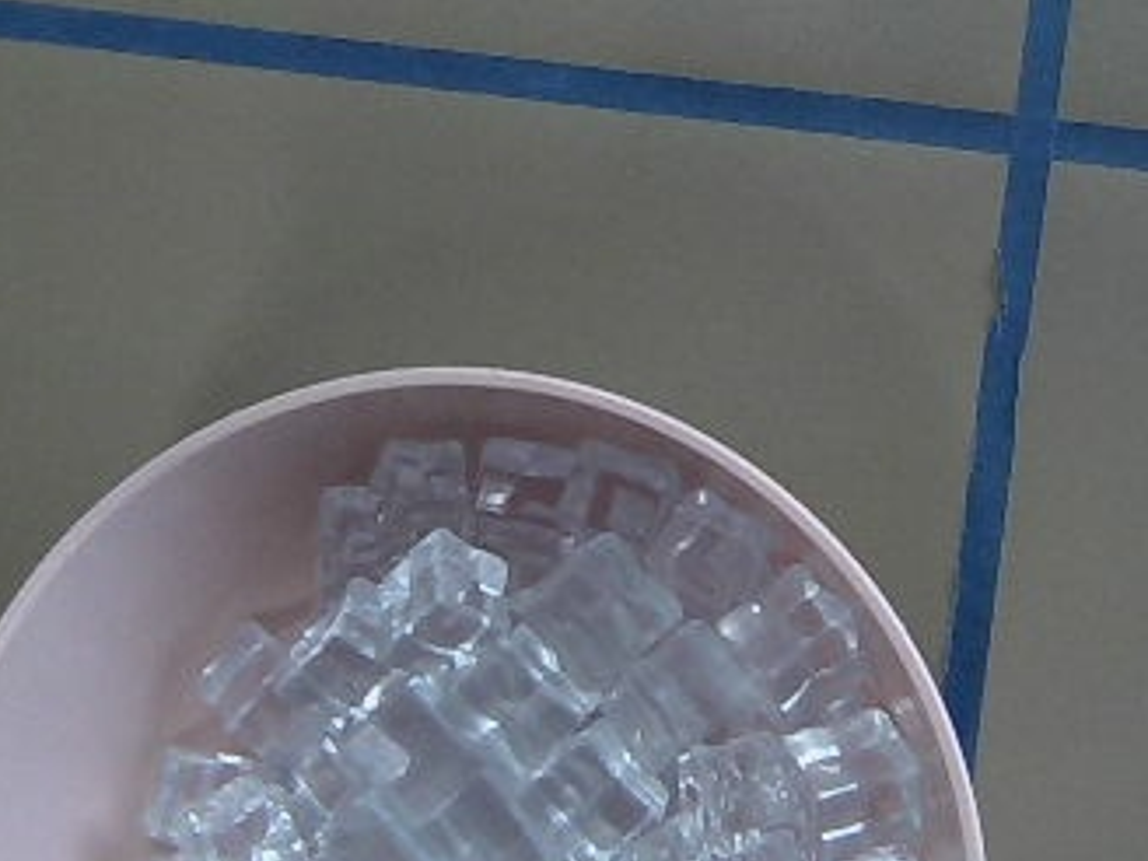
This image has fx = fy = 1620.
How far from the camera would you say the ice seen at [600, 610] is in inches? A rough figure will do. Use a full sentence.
Relative to the camera, the ice seen at [600, 610] sits at a depth of 13 inches.
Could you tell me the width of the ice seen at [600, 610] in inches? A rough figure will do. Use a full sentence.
The ice seen at [600, 610] is roughly 1 inch across.
